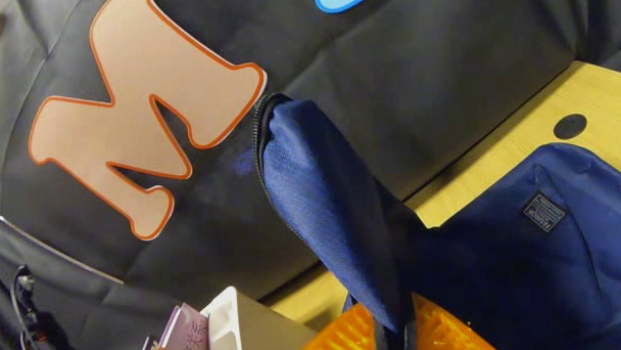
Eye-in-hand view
Query: Which is closest to the camera between the point at pixel (234, 339) and point (256, 235)? Tell me briefly.
Result: That's the point at pixel (234, 339).
Query: What's the range from the camera to point (416, 5), in cm? Tell me briefly.
Result: Around 33.2 centimeters.
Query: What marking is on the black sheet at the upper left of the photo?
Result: A peach letter M with an orange outline
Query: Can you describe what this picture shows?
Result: A navy blue fabric item with a black zip sits by orange gripper fingers on a light wooden surface, in front of a black sheet decorated with a large peach letter M.
Query: Between the point at pixel (234, 339) and the point at pixel (187, 344), how far is it, in cm? Tell me briefly.
Result: It comes to 7.8 centimeters.
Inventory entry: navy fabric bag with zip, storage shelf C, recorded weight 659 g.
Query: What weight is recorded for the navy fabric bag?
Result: The recorded weight of the navy fabric bag is 659 g.
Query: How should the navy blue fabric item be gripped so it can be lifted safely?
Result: Grip a firm fold of the fabric and lift slowly, taking care not to snag the zip.
Query: Quick one: depth of the point at pixel (187, 344), in cm? Tell me briefly.
Result: About 36.7 centimeters.
